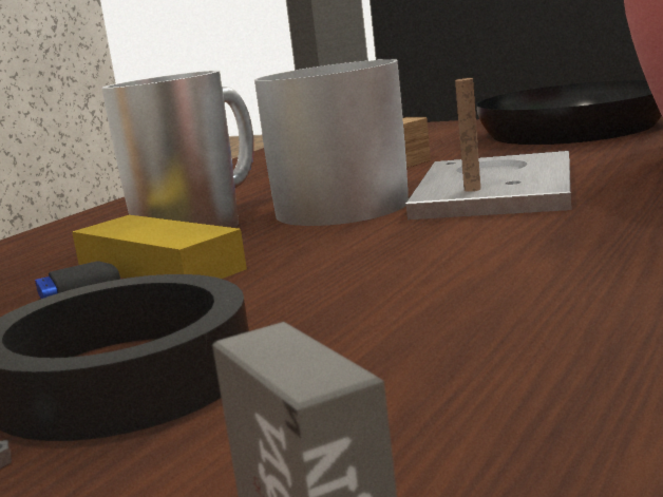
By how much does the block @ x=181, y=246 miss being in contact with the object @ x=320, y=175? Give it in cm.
7.4
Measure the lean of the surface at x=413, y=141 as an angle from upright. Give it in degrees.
0
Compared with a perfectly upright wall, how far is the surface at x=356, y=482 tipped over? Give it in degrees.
0
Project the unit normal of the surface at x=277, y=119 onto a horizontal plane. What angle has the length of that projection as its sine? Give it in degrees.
90
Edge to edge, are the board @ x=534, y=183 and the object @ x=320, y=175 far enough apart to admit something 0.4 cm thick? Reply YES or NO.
YES
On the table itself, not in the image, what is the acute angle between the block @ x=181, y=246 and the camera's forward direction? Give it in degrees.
44
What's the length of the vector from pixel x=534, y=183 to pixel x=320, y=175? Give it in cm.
12.1
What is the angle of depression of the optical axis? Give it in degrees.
15
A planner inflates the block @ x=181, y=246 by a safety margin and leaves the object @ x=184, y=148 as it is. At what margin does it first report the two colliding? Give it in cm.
0.9
